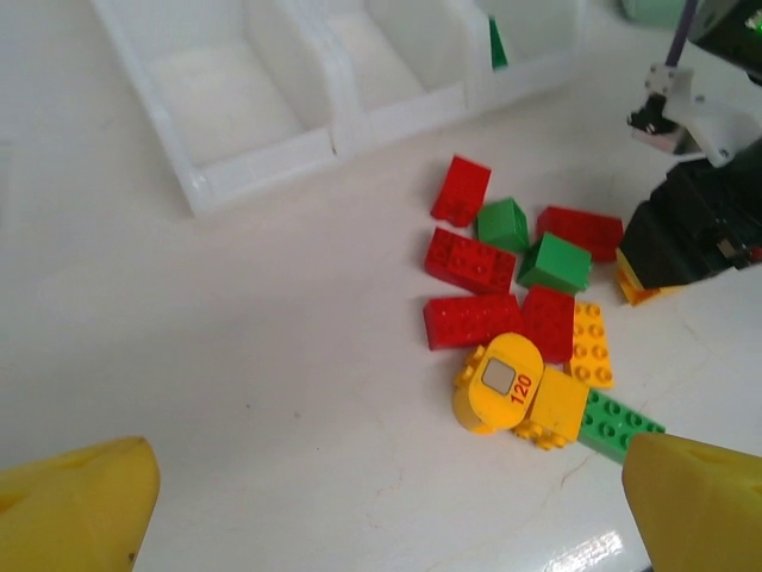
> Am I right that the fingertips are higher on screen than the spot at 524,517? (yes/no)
yes
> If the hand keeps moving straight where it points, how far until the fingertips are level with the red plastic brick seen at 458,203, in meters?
0.267m
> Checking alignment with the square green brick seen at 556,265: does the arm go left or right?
right
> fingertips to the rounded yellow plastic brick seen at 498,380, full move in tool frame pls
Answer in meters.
0.069m right; 0.105m down; 0.165m forward
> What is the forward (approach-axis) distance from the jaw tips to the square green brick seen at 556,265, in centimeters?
23.6cm
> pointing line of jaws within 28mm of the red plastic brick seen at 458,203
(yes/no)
no
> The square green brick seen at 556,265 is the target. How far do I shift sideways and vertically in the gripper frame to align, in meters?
0.121m right; 0.058m down
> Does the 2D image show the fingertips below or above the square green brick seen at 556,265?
below
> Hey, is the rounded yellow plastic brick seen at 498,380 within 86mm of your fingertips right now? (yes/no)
no
